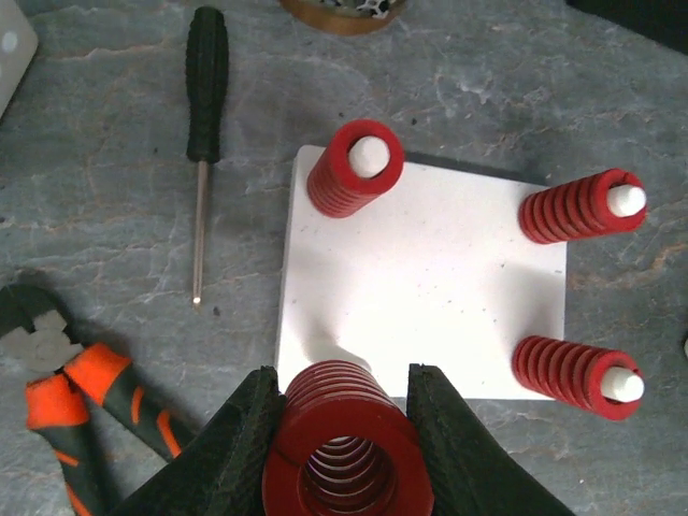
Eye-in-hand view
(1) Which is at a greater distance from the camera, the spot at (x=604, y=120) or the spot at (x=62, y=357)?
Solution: The spot at (x=604, y=120).
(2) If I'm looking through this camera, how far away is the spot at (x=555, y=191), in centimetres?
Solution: 21.6 centimeters.
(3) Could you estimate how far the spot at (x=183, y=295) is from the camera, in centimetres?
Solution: 19.9 centimeters.
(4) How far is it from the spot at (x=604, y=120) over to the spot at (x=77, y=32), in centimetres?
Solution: 30.5 centimeters.
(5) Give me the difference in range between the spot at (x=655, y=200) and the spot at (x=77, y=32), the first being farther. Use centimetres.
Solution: 9.8 centimeters.
